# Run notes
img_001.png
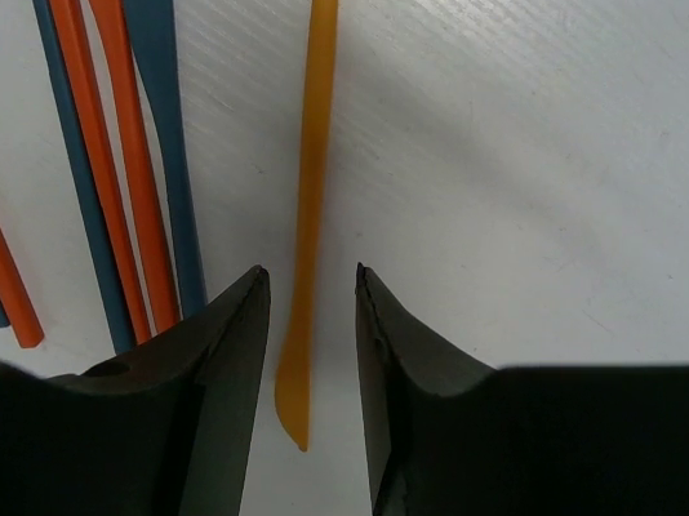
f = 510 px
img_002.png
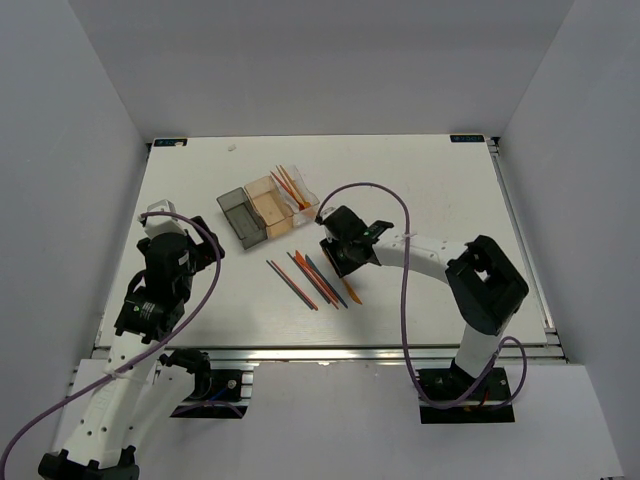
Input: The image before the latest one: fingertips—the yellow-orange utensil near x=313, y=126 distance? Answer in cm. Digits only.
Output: 4.7
